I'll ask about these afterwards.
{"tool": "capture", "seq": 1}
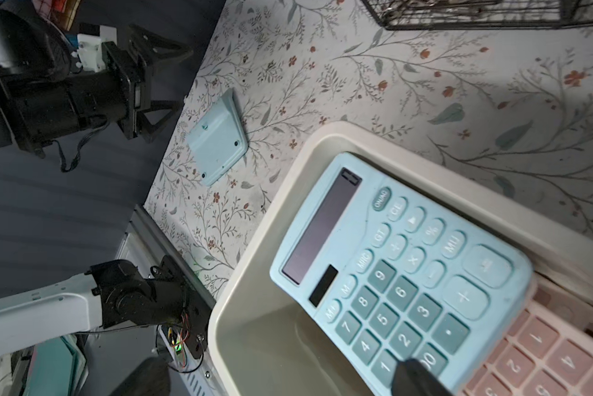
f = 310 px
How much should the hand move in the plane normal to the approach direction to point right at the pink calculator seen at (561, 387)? Right 15.0 cm and down 7.3 cm
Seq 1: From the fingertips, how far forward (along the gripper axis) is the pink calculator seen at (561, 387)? 4.6 cm
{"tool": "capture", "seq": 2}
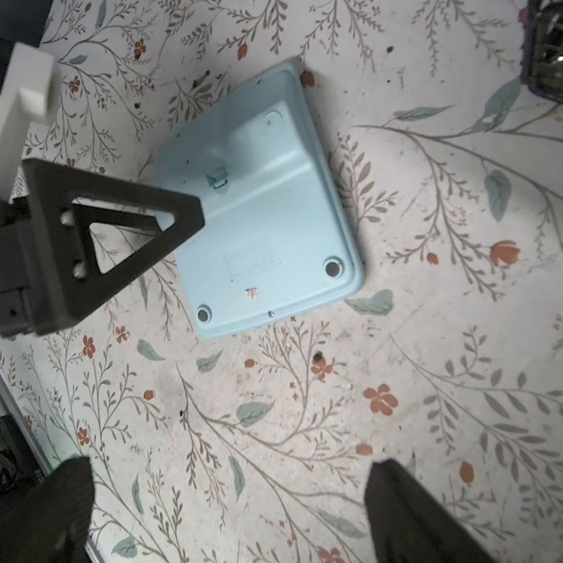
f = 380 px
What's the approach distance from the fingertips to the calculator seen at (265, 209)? 15.8 cm
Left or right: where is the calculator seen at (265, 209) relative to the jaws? Right
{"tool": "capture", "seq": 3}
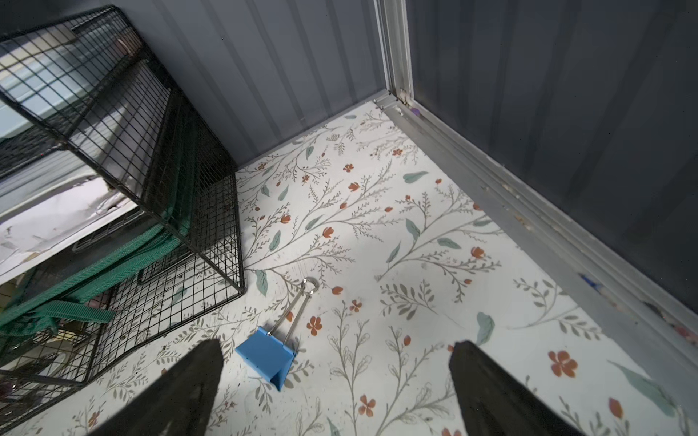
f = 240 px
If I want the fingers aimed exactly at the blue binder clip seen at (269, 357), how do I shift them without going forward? Left 6.4 cm and down 12.5 cm
